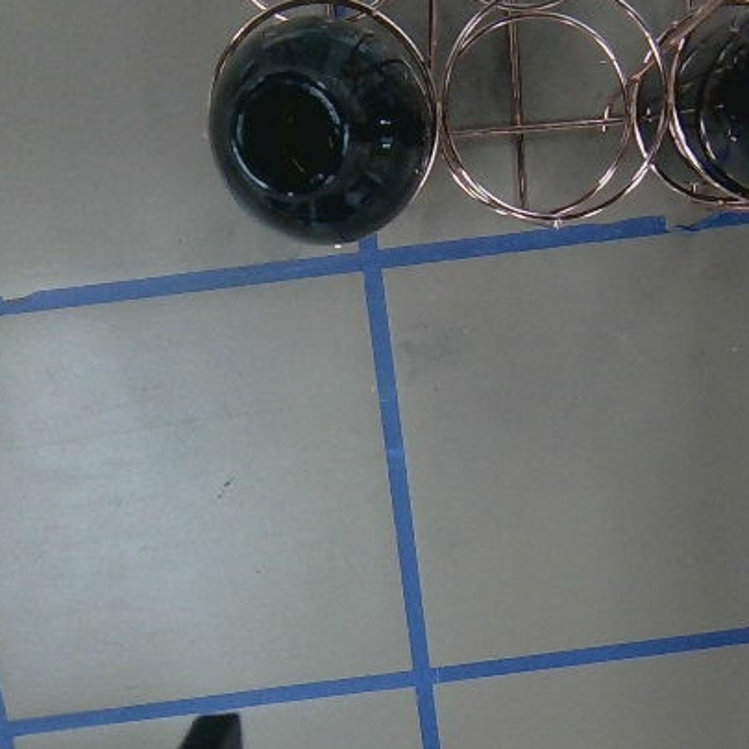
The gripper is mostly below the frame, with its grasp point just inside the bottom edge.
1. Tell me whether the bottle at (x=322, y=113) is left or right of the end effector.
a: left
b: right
a
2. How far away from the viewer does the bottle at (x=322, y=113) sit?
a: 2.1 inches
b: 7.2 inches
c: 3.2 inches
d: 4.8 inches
b
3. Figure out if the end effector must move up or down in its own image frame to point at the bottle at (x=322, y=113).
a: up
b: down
a
